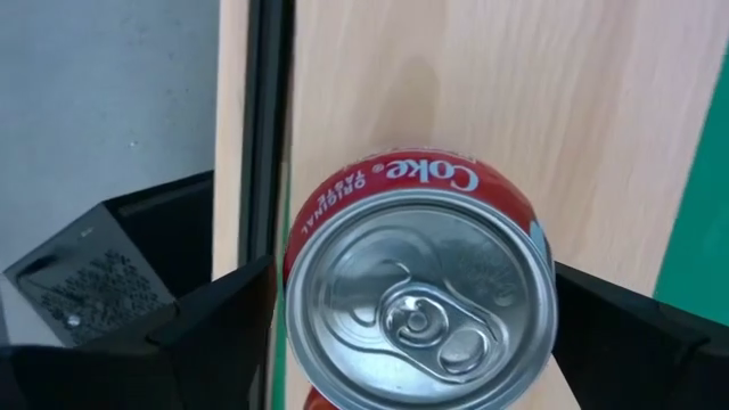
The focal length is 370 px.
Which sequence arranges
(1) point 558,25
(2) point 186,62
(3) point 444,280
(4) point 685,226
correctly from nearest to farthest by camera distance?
(3) point 444,280 → (1) point 558,25 → (4) point 685,226 → (2) point 186,62

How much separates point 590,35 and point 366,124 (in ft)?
0.330

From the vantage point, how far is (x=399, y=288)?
80 millimetres

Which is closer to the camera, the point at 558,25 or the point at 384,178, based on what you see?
the point at 384,178

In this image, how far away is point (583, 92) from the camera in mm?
156

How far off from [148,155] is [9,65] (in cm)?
50.8

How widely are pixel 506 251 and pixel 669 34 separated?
0.141 meters

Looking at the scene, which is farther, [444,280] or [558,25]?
[558,25]

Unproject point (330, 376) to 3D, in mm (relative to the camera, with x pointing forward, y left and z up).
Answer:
(84, 9, -38)

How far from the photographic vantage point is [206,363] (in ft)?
0.226

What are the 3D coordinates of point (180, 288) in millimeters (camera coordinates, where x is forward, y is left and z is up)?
(595, 305, -128)

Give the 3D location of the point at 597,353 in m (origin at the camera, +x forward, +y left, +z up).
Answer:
(0.078, -0.049, -0.031)

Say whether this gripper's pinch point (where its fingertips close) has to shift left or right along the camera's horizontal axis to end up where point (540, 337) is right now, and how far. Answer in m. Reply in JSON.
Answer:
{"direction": "right", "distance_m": 0.028}

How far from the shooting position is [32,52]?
1.115m

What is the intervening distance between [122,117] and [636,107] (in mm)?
1327

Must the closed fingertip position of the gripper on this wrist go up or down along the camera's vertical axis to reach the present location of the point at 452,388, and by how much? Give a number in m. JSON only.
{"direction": "down", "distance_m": 0.021}

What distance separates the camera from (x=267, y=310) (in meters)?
0.097

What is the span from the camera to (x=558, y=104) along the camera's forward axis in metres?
0.158

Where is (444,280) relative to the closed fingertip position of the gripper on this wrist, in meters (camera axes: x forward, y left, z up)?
(-0.029, -0.007, 0.004)

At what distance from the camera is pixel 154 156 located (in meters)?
1.142

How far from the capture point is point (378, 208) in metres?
0.079

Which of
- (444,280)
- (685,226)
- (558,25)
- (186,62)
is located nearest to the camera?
(444,280)

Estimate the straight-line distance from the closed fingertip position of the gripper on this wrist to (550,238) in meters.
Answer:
0.096

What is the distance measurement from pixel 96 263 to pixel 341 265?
662 millimetres

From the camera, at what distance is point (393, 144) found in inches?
6.69

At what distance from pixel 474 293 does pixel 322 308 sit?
0.034 meters
